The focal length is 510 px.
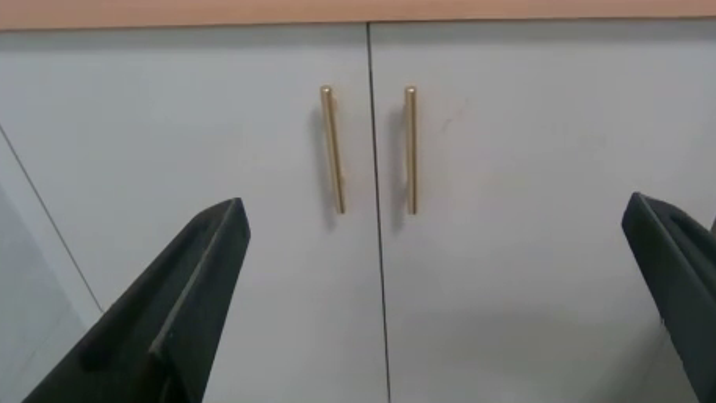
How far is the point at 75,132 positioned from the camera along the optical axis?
0.573m

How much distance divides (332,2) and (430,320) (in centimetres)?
43.2

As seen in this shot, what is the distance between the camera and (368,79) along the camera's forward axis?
50.9 centimetres

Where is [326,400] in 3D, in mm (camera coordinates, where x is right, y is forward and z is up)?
(-54, 826, -329)

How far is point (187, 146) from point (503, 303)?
0.439 meters

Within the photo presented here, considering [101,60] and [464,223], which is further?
[464,223]

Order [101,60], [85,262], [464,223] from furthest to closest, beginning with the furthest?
1. [85,262]
2. [464,223]
3. [101,60]

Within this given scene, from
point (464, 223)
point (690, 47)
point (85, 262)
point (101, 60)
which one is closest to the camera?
point (690, 47)

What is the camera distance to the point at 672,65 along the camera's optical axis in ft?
1.555

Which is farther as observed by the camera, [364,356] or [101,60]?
[364,356]

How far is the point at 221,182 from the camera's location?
592 millimetres

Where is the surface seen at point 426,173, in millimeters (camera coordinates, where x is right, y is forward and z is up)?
(75, 564, 30)

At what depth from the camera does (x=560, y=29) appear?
0.463 m

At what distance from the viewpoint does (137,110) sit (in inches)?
21.67

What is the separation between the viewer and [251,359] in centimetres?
77.5

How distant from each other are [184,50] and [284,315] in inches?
14.58

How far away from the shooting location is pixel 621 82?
488 millimetres

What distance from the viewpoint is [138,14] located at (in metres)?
0.486

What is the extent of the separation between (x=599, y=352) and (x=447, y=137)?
43.1 centimetres

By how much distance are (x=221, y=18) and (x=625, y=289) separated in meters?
0.576

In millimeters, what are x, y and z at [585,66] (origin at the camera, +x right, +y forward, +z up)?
(217, 482, 129)

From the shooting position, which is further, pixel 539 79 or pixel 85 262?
pixel 85 262

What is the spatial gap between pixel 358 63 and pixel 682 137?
0.347 meters
